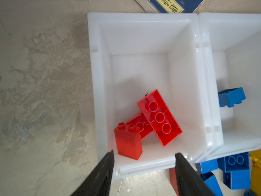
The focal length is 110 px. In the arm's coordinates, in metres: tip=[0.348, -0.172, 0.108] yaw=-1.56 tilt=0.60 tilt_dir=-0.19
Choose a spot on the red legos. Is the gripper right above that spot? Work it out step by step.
Red legos: pixel (159, 117)
Going straight down, the gripper lands at: (139, 142)
Error right in the image ≈ 0.026 m
Error up in the image ≈ 0.031 m
Image right, in the arm's axes = (cos(yaw), sin(yaw)) = (cos(-1.56), sin(-1.56)) = (0.011, -1.000)
Image up, in the arm's axes = (-sin(yaw), cos(yaw)) = (1.000, 0.011)
Move = error right · image right + error up · image up = 0.026 · (0.011, -1.000) + 0.031 · (1.000, 0.011) = (0.031, -0.026) m
New position = tip + move = (0.348, -0.172) + (0.031, -0.026) = (0.379, -0.198) m
Length of the move = √(0.031² + (-0.026)²) = 0.040 m
Lined up (within 0.02 m)? 0.040 ≥ 0.02, so no
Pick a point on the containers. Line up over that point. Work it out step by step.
Containers: pixel (199, 51)
Going straight down, the gripper lands at: (139, 142)
Error right in the image ≈ 0.064 m
Error up in the image ≈ 0.100 m
Image right, in the arm's axes = (cos(yaw), sin(yaw)) = (cos(-1.56), sin(-1.56)) = (0.011, -1.000)
Image up, in the arm's axes = (-sin(yaw), cos(yaw)) = (1.000, 0.011)
Move = error right · image right + error up · image up = 0.064 · (0.011, -1.000) + 0.100 · (1.000, 0.011) = (0.101, -0.063) m
New position = tip + move = (0.348, -0.172) + (0.101, -0.063) = (0.449, -0.235) m
Length of the move = √(0.101² + (-0.063)²) = 0.119 m
Lined up before the move (within 0.02 m)? 0.119 ≥ 0.02, so no
